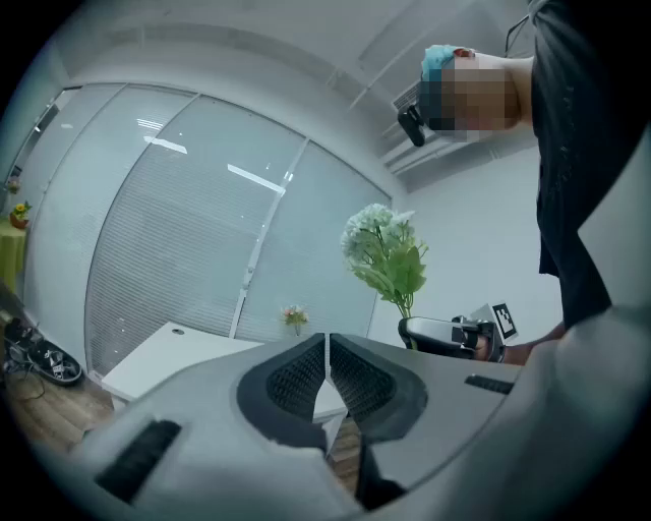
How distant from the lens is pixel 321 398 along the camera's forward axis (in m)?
0.477

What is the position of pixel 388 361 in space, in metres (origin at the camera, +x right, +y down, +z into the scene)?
(0.030, 0.050, 0.065)

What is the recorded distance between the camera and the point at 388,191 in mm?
1575

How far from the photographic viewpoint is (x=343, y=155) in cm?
130.7

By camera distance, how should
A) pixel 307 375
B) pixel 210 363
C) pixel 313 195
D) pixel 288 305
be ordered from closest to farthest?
pixel 210 363 → pixel 307 375 → pixel 288 305 → pixel 313 195

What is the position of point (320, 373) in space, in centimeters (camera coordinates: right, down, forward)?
(-0.4, 8.1, 9.3)

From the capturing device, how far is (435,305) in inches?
42.80

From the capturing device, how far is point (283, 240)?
985 millimetres

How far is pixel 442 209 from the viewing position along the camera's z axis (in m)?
1.325

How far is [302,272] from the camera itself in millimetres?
1032

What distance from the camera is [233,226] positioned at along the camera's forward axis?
2.745ft

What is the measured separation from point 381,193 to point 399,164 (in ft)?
1.703

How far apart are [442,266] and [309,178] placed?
134.7cm

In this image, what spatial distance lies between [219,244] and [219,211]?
208 mm

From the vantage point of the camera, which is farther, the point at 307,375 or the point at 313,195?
the point at 313,195

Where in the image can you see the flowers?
(385, 254)

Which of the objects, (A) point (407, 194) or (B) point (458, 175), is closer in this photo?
(B) point (458, 175)

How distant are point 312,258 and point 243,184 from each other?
0.689m
